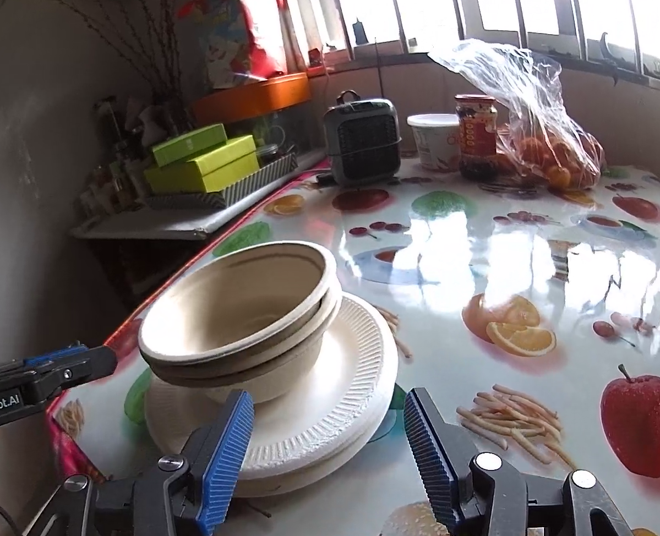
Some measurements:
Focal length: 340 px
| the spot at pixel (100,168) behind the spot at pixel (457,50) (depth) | 41.8 cm |
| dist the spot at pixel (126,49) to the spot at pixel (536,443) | 126.9 cm |
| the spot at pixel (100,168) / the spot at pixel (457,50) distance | 105.0 cm |
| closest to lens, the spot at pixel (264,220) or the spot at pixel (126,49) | The spot at pixel (264,220) |
